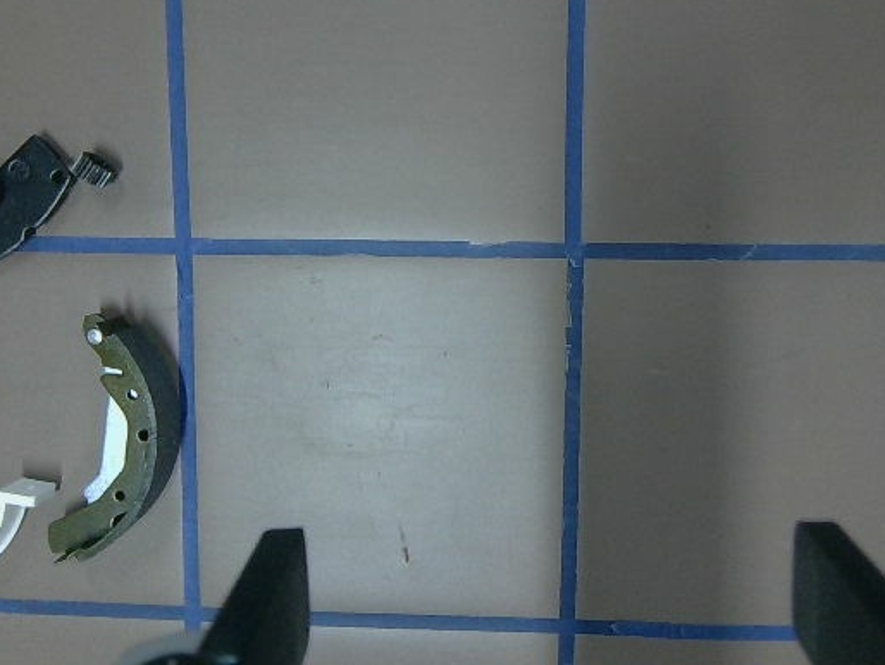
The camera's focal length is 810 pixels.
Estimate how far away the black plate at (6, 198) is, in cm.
47.2
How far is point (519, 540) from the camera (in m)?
0.51
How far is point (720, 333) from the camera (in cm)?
48.2
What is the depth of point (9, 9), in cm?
47.0
